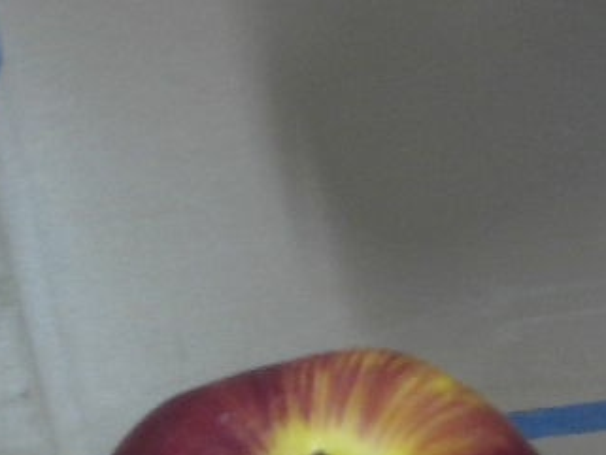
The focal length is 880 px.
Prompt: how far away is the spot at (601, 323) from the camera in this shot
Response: approximately 232 millimeters

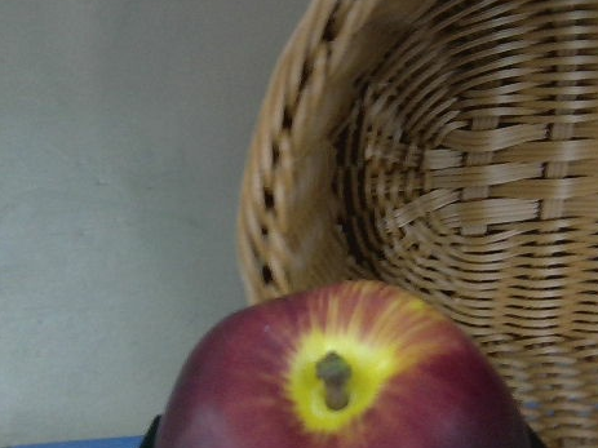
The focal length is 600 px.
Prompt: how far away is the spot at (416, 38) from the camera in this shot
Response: approximately 237 millimeters

